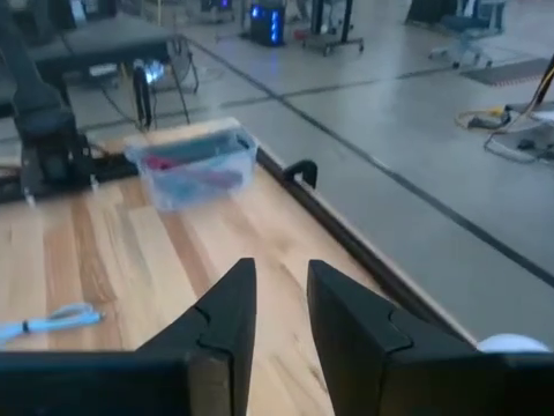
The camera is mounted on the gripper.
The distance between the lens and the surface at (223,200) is sixty-four centimetres.
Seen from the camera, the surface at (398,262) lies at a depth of one hundred eighty-one centimetres.
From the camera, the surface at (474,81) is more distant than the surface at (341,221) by three hundred forty-six centimetres.
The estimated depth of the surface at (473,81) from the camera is four hundred five centimetres.
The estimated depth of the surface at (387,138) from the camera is two hundred ninety-one centimetres.
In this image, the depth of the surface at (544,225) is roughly two hundred fourteen centimetres.
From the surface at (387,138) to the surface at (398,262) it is one hundred thirty-seven centimetres.
